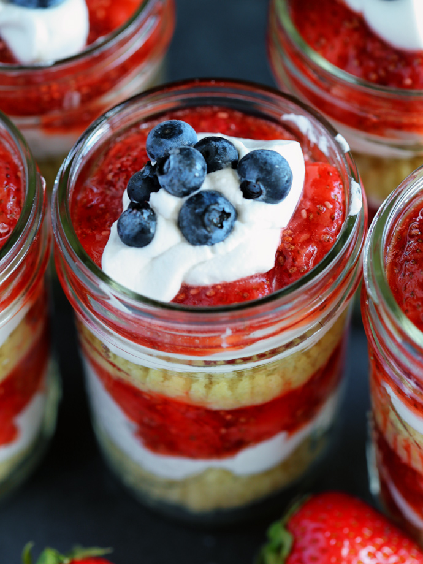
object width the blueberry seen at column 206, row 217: 14 millimeters.
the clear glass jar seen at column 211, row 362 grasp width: 71 millimeters.
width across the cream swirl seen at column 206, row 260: 37 millimeters.
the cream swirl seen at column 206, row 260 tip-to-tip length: 53 millimeters.
